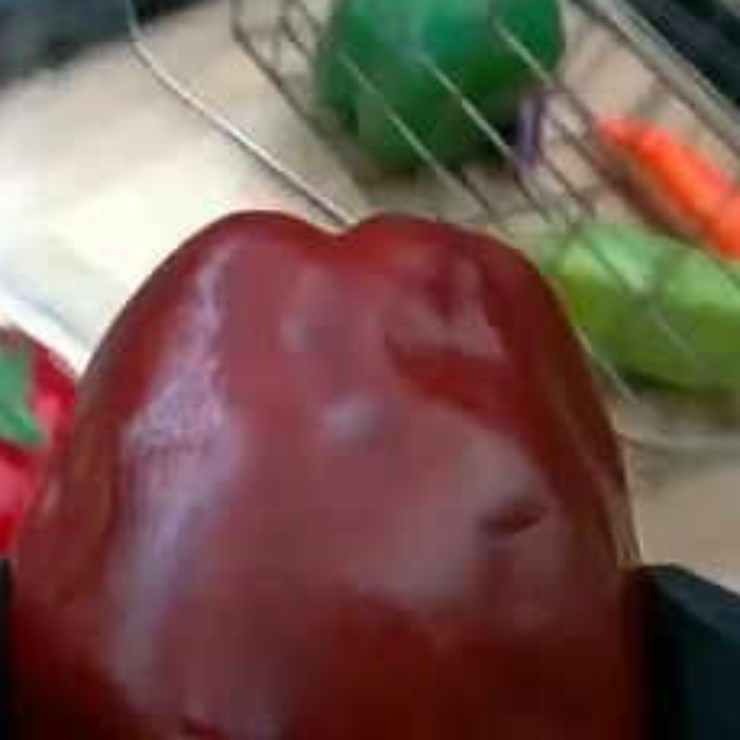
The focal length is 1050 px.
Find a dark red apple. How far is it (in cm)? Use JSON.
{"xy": [321, 596], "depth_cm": 8.3}
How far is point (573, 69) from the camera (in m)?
0.486
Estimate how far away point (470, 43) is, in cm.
35.5
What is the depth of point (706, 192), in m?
0.411
